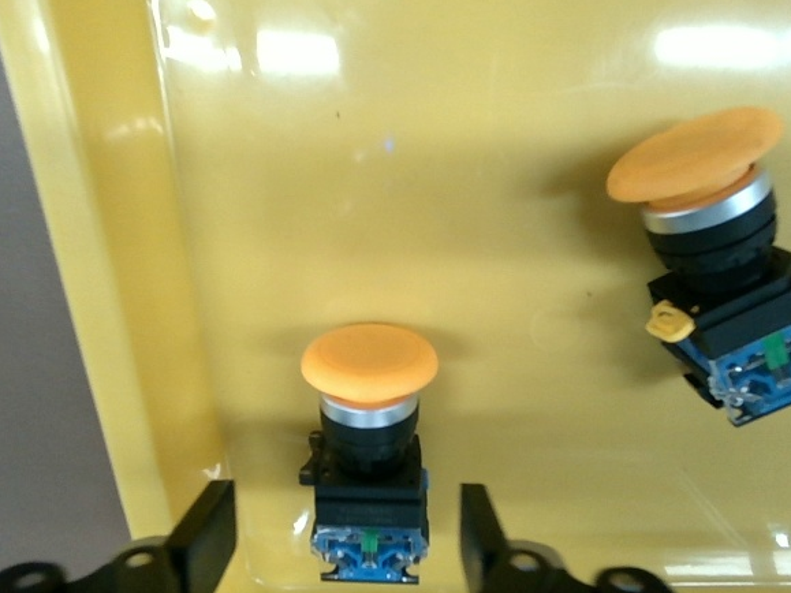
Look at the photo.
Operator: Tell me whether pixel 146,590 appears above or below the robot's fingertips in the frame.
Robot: Below
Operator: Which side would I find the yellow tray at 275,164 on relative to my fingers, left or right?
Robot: left
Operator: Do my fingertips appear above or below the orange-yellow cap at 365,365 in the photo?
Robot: Below
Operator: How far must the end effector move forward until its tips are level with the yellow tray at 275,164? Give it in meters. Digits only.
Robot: 0.010
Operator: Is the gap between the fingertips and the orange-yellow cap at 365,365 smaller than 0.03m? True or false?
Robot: False
